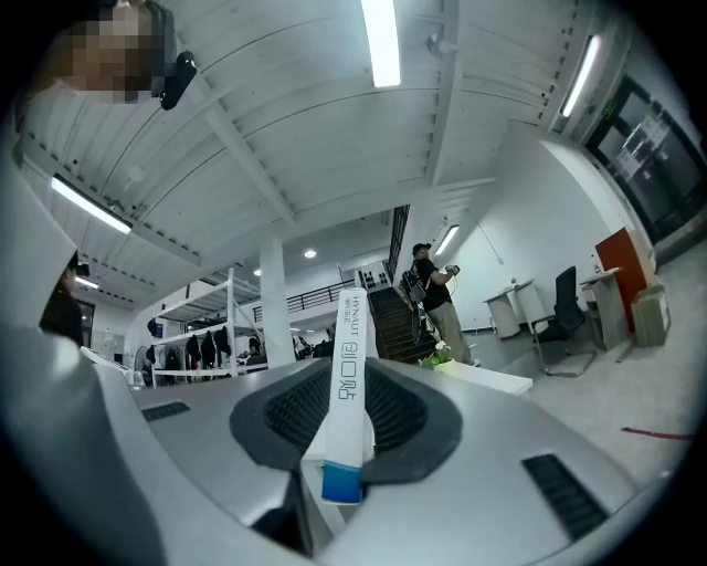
Which one is more in the foreground, the spot at [362, 239] or the spot at [474, 331]?
Answer: spot at [474, 331]
ok so the spot at [428, 176] and the spot at [478, 331], which one is further away from the camera in this shot
Answer: spot at [478, 331]
Please report the distance between the lens and the spot at [502, 210]. Report lengths in m. A rough figure will do. Number only.
Answer: 2.1
